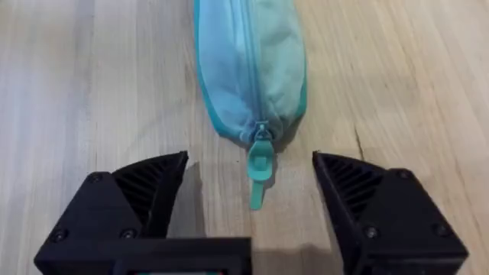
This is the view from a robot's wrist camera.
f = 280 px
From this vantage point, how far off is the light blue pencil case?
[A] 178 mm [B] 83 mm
[A] 178 mm
